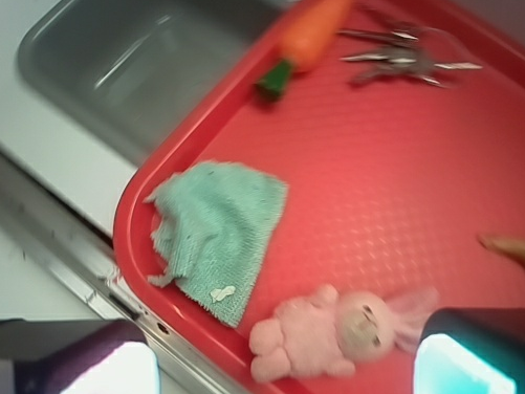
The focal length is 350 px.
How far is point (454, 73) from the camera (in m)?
0.252
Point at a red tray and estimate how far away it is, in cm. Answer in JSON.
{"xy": [399, 168], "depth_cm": 23.1}
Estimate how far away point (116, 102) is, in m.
0.303
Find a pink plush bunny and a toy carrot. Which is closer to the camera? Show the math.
Pink plush bunny: pixel (318, 333), depth: about 17.4 cm
Toy carrot: pixel (308, 35), depth: about 23.3 cm
Compare the depths: 17.4 < 23.3
Closer: pink plush bunny
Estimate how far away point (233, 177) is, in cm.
22.0
